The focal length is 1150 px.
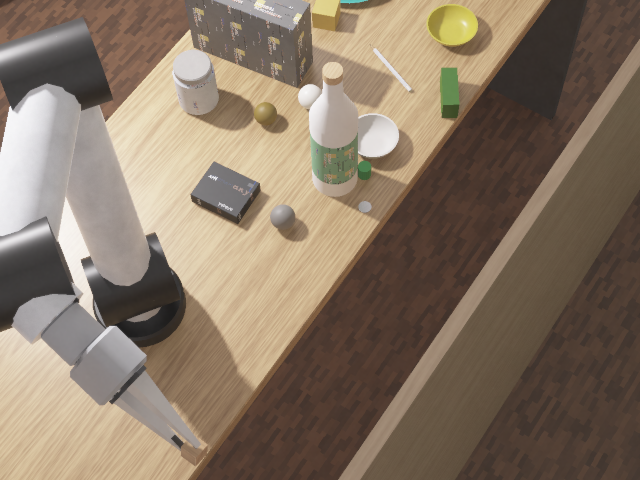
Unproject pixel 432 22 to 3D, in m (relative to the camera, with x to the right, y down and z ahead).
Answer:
(0.202, -0.390, 2.061)

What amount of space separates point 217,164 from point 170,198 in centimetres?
9.7

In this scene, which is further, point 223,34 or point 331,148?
point 223,34

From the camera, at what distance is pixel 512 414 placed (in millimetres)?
2400

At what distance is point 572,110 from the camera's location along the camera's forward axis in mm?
2750

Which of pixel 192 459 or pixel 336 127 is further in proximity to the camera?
pixel 336 127

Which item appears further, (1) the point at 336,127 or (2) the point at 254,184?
(2) the point at 254,184

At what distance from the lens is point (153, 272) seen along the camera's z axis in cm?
169.2

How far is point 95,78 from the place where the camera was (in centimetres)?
139.0

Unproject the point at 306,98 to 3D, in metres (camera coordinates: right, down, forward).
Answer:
(-0.023, -0.242, 1.962)

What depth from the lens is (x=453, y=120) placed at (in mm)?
1979

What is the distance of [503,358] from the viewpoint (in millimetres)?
1932

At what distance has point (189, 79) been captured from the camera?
190.5 centimetres

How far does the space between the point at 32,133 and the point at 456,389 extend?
0.67m

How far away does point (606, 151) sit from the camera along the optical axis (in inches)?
66.38

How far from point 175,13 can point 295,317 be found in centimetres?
134.5

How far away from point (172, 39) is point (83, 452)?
1.42 metres

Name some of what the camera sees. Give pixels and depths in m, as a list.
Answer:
- block (449, 92): 1.957 m
